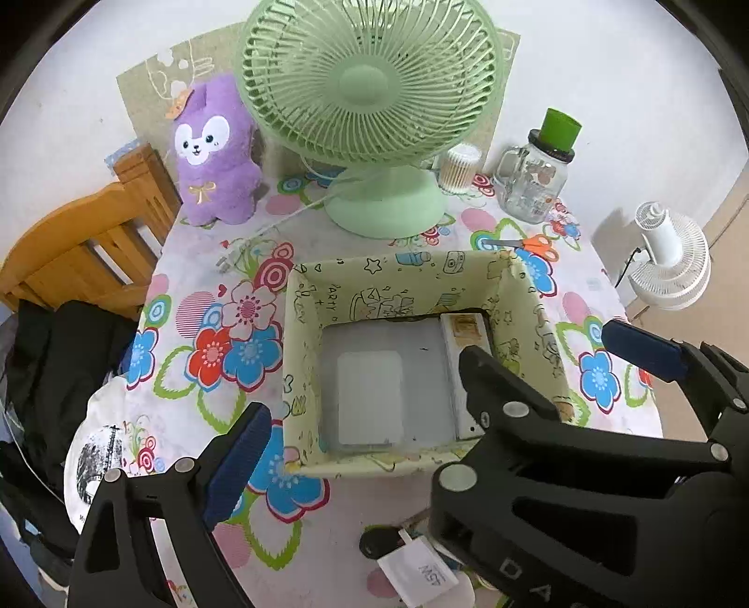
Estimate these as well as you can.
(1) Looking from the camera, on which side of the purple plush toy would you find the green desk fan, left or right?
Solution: Right.
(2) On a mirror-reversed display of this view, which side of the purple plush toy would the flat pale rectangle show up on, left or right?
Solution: Left.
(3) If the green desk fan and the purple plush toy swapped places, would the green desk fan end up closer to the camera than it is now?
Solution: No.
